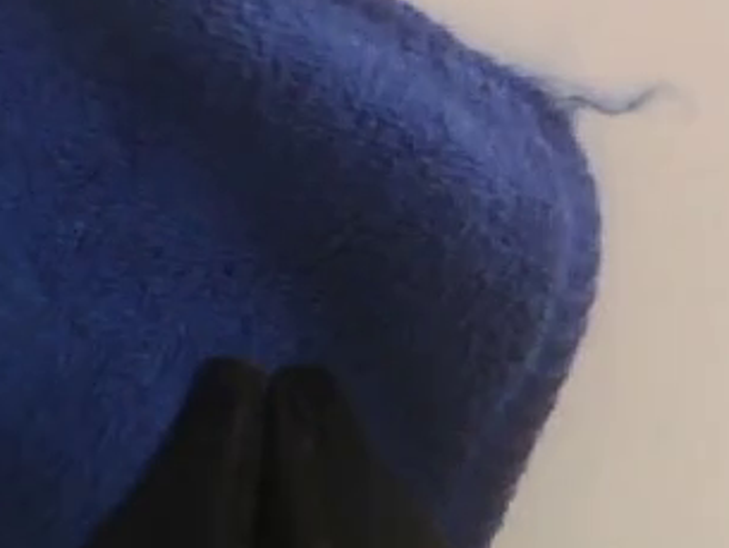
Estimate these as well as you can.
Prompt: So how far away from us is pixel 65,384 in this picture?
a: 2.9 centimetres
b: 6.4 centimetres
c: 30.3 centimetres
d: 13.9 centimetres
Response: d

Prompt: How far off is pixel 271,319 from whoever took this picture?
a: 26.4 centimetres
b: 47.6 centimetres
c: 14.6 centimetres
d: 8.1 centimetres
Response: c

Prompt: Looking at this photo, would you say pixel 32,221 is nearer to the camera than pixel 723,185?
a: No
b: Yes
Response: b

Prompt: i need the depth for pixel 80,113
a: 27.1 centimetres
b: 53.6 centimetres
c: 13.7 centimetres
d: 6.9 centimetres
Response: c

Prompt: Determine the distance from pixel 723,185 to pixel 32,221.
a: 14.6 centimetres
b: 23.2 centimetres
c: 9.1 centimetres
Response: c

